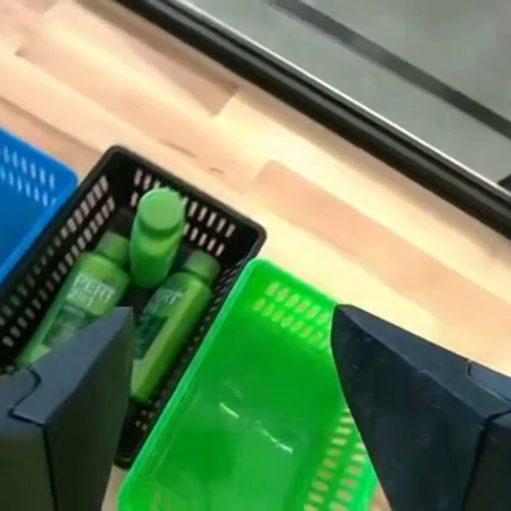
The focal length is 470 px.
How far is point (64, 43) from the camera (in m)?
0.38
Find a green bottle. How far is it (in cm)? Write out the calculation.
Pixel: (178, 304)
Endpoints: (145, 309), (187, 335)
Apparent size = √((187 − 145)² + (335 − 309)²) = 49 px
Real size ≈ 3.1 cm
Distance from the camera = focal length × real size / apparent size = 470 × 3.1 / 49 = 29.7 cm
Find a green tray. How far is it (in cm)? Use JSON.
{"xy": [253, 447], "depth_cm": 28.9}
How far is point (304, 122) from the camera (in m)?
0.39
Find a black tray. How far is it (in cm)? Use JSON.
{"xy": [98, 210], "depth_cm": 30.6}
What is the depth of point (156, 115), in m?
0.37
